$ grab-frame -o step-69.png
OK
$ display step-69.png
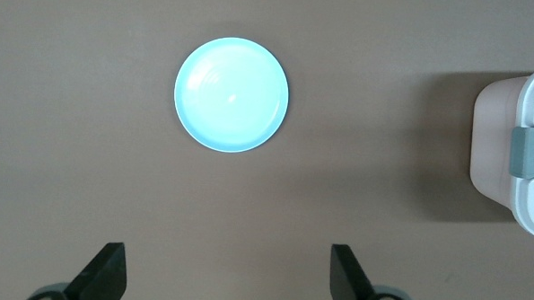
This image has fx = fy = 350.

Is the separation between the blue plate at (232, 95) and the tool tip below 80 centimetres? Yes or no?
Yes.
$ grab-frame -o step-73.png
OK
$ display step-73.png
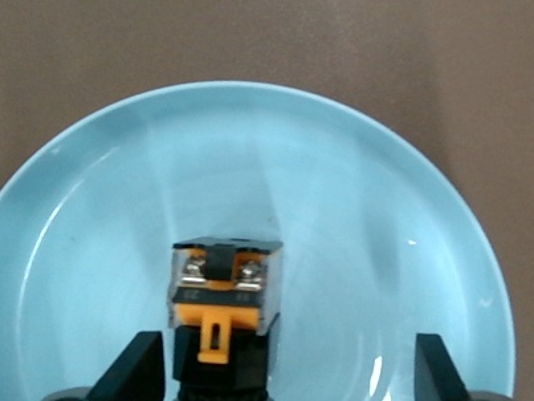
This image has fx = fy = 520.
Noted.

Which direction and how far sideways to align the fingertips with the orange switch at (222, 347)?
Left: 1.8 centimetres.
